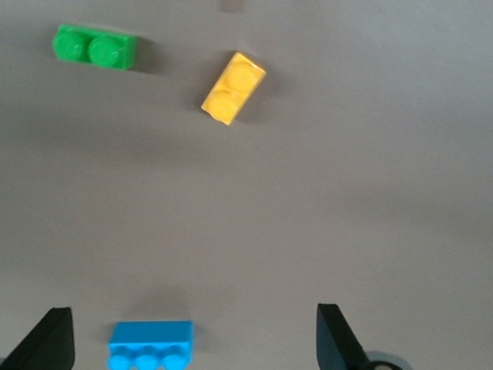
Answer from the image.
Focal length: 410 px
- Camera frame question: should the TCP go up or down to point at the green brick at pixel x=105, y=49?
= up
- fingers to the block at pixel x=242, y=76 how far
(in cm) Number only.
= 24.7
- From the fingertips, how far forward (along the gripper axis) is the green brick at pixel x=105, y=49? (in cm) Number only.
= 20.7
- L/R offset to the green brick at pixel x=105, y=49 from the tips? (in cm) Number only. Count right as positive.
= -9.3
